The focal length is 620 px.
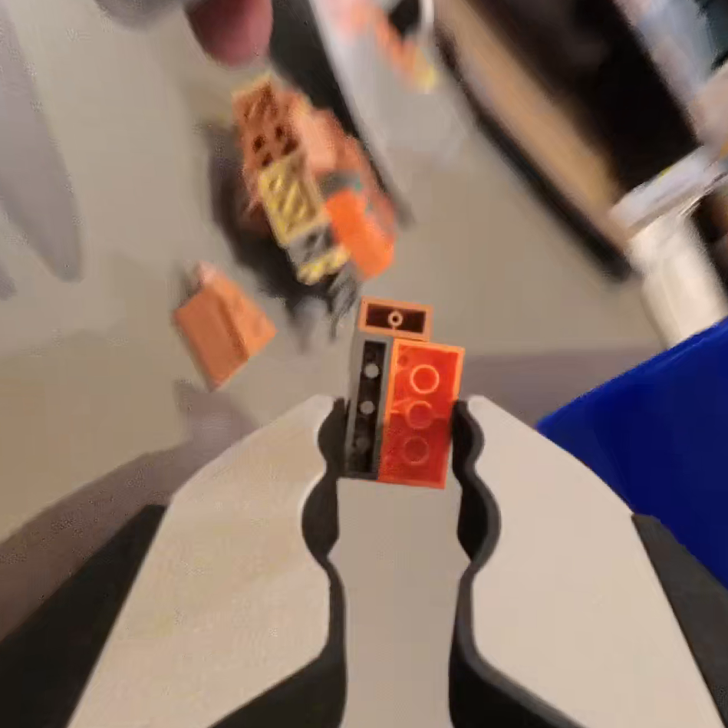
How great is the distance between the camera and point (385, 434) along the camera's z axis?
0.441 ft

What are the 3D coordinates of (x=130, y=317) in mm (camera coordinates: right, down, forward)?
(-66, -11, 184)

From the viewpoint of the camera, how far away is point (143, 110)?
0.224 meters

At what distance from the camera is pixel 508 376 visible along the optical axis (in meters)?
0.301

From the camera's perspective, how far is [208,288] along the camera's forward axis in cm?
19.1

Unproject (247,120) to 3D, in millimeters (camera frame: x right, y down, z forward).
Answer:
(-38, -80, 226)

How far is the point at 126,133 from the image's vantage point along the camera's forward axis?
8.44 inches

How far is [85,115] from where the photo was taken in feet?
0.679

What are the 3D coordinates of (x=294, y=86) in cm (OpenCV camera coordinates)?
(-2.8, -11.6, 28.7)

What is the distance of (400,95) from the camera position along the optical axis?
1.046 ft

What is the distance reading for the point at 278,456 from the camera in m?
0.106

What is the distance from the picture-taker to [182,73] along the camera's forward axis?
0.802 ft
